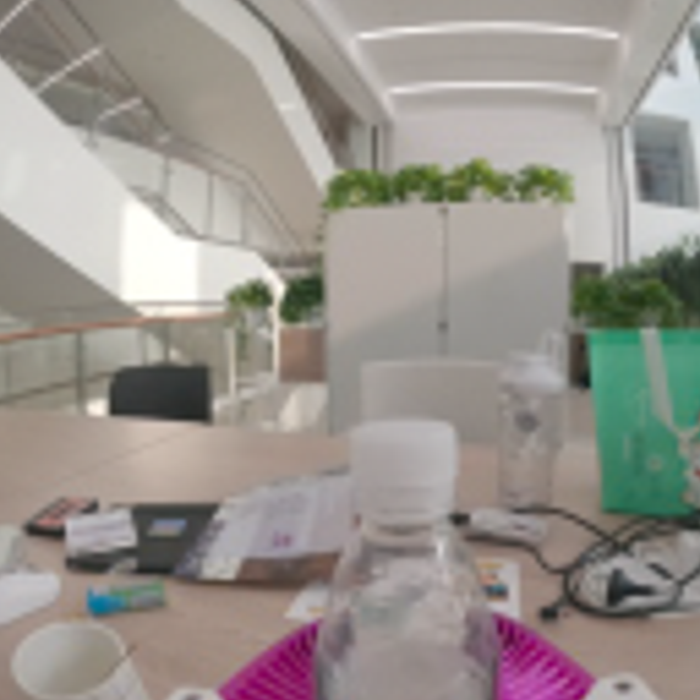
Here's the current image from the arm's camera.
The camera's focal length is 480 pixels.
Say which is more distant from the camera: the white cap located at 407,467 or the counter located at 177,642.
counter

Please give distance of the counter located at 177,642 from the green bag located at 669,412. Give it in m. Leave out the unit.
0.59

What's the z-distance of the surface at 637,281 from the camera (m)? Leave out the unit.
2.58

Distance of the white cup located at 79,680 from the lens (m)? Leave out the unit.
0.22

